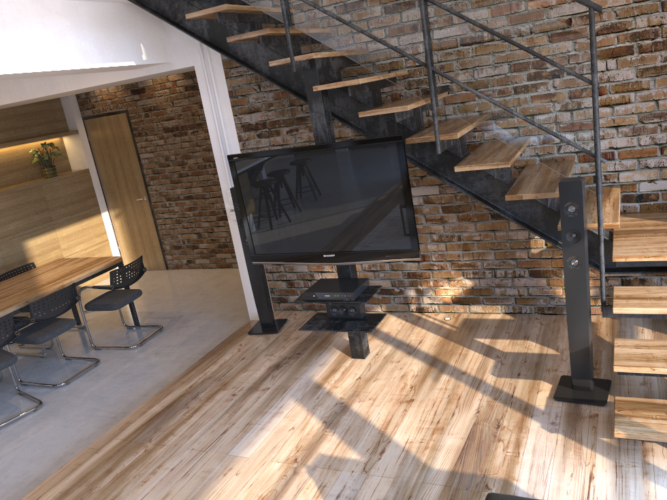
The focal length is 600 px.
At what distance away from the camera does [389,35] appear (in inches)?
128

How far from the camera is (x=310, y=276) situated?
511 cm

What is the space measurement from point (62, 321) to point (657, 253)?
4662mm

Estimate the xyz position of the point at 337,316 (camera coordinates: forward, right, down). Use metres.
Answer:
(4.01, 0.03, 0.44)

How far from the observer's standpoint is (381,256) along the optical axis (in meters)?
3.71

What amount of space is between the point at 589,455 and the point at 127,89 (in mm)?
6660

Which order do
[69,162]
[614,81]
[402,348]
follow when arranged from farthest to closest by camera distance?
[69,162]
[402,348]
[614,81]

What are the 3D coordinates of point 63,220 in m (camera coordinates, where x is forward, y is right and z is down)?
(7.62, -3.40, -0.38)

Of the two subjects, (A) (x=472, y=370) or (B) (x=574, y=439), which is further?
(A) (x=472, y=370)

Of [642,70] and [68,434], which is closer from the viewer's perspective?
[642,70]

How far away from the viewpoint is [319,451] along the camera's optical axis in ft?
10.5

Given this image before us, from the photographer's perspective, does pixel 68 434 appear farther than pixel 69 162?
No

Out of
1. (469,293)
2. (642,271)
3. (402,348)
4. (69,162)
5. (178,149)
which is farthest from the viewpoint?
(69,162)

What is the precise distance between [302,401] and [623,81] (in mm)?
2798

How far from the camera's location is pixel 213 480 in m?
3.12

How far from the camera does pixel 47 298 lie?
495 centimetres

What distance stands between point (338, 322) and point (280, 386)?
1.88 feet

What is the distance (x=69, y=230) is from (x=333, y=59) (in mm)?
5114

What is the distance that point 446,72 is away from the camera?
125 inches

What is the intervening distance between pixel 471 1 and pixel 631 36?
4.09ft

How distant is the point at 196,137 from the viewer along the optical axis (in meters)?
7.28

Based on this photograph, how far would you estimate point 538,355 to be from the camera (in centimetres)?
382

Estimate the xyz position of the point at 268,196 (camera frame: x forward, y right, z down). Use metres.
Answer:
(3.90, -0.42, -0.34)
